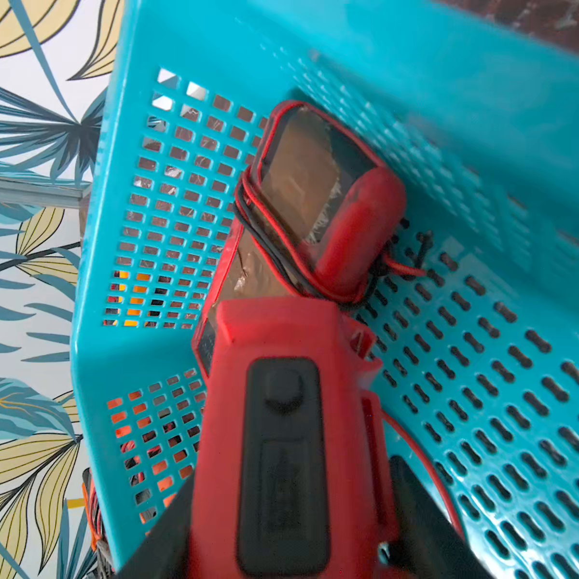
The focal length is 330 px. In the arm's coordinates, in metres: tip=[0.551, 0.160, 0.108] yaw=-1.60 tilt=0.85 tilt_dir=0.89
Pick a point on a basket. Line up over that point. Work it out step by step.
Basket: pixel (574, 351)
Going straight down, the gripper lands at: (424, 398)
Offset right in the picture ~ 0.058 m
Offset up in the picture ~ 0.030 m
Picture right, in the arm's axes = (cos(yaw), sin(yaw)) = (cos(-1.60), sin(-1.60)) = (-0.029, -1.000)
Picture up, in the arm's axes = (-sin(yaw), cos(yaw)) = (1.000, -0.029)
Move = offset right * picture right + offset up * picture up = 0.058 * (-0.029, -1.000) + 0.030 * (1.000, -0.029) = (0.028, -0.059) m
New position = tip + move = (0.551, 0.160) + (0.028, -0.059) = (0.579, 0.101) m
Length of the move = sqrt(0.028**2 + (-0.059)**2) = 0.065 m
Lined up before the move (within 0.02 m)? 0.065 >= 0.02, so no
